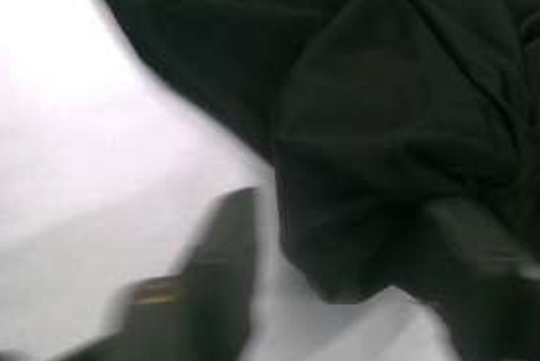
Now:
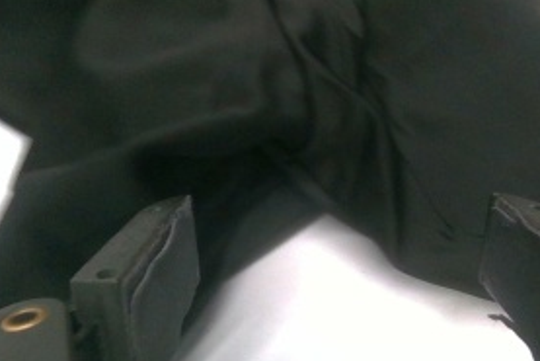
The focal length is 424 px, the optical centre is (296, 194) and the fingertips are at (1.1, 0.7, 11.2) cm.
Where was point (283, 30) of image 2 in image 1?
[479, 86]
